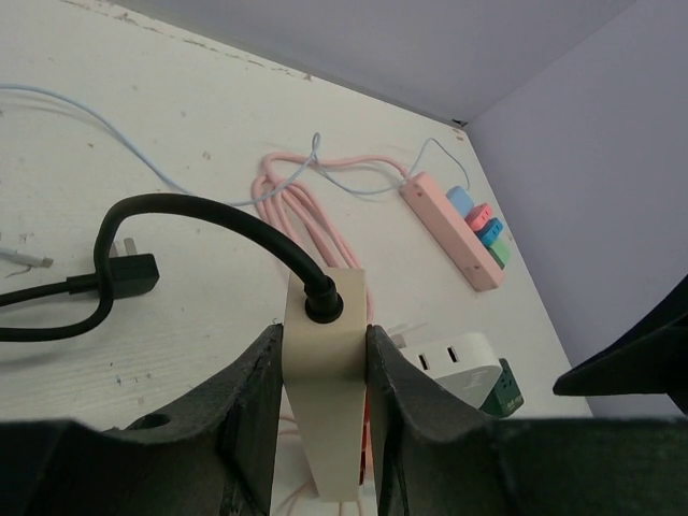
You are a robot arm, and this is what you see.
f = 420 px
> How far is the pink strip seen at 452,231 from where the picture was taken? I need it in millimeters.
Around 590 mm.
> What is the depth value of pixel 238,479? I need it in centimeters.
Around 8.0 cm.
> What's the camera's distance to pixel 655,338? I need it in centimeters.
Around 24.1 cm.
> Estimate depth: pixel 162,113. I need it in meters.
Around 0.377 m.
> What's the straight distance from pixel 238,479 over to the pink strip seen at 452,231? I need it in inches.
Around 21.4 in.
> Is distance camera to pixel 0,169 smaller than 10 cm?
Nope.
